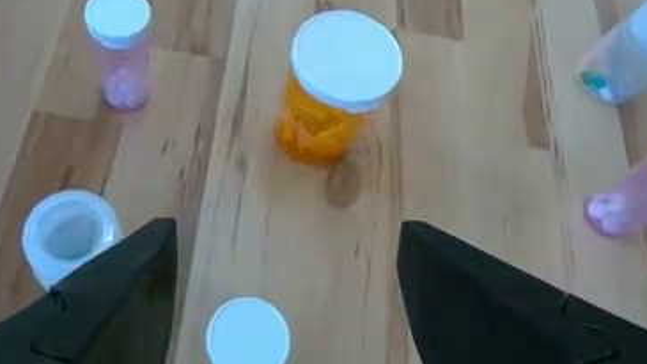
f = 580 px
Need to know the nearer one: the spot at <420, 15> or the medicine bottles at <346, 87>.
the medicine bottles at <346, 87>
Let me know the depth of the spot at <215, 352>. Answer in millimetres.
approx. 177 mm
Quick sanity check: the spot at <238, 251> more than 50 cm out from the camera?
nope
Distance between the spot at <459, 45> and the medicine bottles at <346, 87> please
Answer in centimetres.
approx. 14 cm
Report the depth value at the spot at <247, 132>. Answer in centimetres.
approx. 28 cm
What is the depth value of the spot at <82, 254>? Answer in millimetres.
approx. 187 mm
